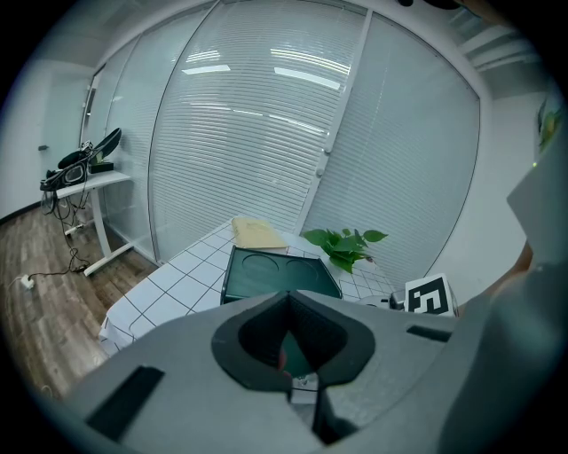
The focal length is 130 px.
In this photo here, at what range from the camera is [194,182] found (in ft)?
2.228

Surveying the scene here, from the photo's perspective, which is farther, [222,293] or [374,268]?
[374,268]

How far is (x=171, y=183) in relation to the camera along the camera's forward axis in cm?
69.2

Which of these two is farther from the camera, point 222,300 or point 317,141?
point 317,141

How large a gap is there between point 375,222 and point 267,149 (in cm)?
66.9

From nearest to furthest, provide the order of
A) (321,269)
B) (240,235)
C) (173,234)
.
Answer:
(321,269) → (240,235) → (173,234)

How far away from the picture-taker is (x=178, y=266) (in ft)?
0.903

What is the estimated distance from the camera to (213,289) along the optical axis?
263 mm

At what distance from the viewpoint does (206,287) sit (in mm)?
260

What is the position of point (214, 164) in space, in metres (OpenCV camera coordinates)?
(-0.381, -0.334, 0.635)

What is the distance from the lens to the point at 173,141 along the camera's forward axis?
0.594 m

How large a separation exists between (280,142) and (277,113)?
0.143m

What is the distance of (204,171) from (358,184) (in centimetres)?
81.8

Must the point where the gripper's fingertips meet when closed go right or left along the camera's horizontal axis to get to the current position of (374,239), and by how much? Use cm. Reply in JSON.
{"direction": "right", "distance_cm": 25.6}

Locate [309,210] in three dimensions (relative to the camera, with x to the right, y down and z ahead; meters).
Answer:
(0.121, -0.079, 0.662)

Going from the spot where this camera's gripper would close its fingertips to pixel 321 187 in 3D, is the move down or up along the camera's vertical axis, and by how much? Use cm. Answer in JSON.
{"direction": "up", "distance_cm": 24.1}

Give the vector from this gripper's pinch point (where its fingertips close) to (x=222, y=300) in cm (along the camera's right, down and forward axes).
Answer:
(-11.3, 7.0, 8.6)

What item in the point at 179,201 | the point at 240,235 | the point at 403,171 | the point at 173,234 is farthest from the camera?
the point at 173,234

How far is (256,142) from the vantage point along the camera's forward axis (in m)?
0.579

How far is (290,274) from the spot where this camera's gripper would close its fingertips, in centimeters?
19.9

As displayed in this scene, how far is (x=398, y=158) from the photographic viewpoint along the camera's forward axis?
0.513 m

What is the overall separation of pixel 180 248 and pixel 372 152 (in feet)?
4.529

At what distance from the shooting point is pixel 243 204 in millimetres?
697

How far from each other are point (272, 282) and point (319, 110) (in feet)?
2.346

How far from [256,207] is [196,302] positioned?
0.541 metres

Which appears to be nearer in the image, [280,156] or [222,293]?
[222,293]

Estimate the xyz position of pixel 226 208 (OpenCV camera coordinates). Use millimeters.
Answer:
(-329, -99, 717)
